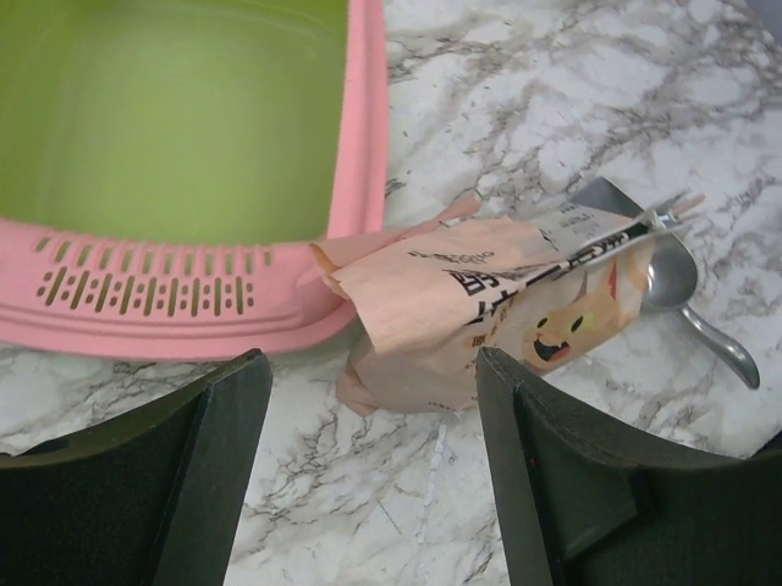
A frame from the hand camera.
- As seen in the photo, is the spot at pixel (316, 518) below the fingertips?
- Yes.
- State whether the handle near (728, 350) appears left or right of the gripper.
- Right.
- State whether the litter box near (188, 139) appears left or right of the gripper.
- Left.
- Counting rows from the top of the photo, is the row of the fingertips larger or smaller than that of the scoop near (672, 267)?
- Larger.
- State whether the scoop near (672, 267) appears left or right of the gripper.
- Right.
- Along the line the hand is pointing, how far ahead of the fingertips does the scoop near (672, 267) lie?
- 0.224 metres.
